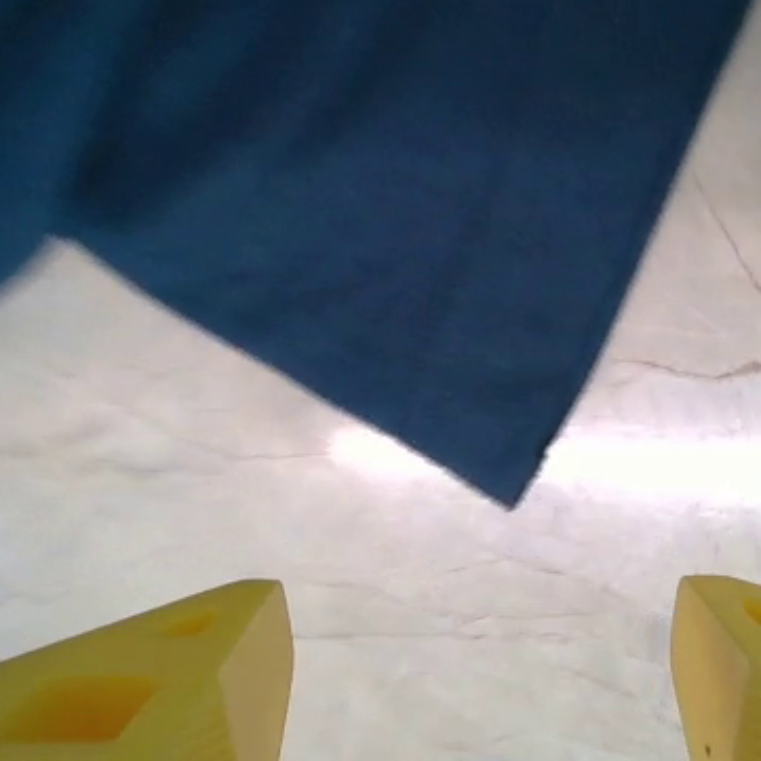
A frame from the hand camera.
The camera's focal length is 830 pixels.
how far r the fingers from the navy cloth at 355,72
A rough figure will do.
I estimate 10cm.

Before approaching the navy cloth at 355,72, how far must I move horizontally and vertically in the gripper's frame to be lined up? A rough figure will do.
You'd move 2cm left and 5cm up.

